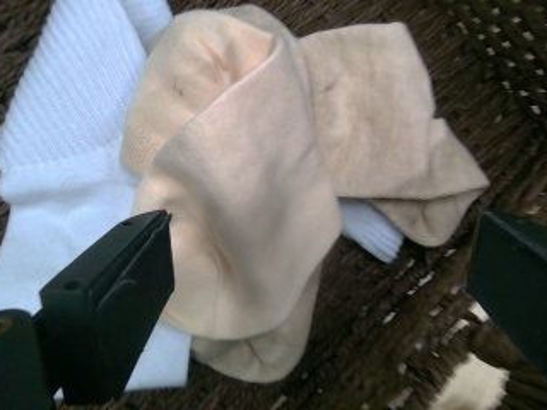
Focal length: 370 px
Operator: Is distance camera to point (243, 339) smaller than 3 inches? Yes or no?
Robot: no
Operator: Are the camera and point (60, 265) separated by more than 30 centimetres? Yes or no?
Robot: no
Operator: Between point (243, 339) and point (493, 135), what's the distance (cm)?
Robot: 18.2 centimetres
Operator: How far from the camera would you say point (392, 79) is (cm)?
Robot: 17.0 centimetres
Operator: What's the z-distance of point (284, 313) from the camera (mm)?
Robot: 145 millimetres
